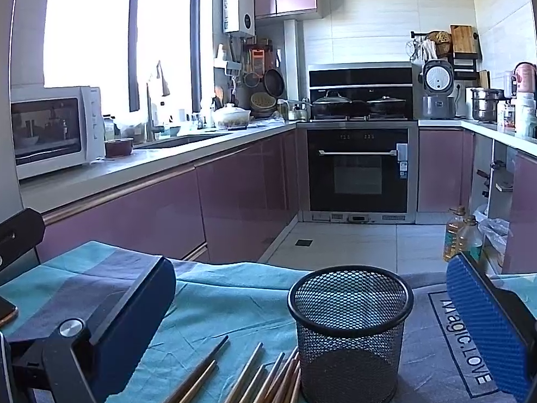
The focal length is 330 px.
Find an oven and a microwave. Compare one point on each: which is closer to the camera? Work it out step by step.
Oven: pixel (362, 165), depth ≈ 232.3 cm
Microwave: pixel (57, 126), depth ≈ 72.3 cm
Comparison: 72.3 < 232.3
Closer to the camera: microwave
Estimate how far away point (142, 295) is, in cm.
8.2
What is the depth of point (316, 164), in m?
2.389
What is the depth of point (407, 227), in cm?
227.7
